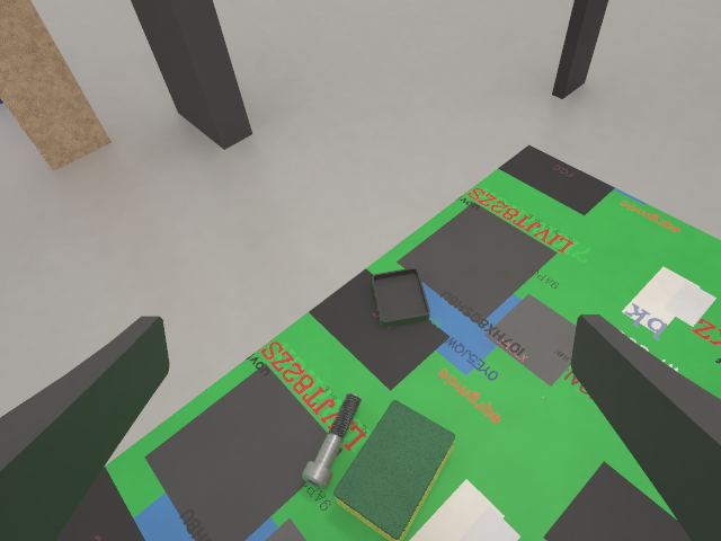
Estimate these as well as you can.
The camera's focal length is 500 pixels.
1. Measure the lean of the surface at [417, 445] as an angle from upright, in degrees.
90
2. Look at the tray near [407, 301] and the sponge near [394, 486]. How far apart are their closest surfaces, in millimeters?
97
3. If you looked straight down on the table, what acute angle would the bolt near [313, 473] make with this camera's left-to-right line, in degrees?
66
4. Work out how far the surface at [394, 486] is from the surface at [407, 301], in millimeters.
206
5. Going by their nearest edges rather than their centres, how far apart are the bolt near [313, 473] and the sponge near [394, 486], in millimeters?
11
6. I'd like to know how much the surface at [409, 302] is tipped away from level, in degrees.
0
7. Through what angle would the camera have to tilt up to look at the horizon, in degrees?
51
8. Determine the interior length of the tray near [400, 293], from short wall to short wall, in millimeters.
63
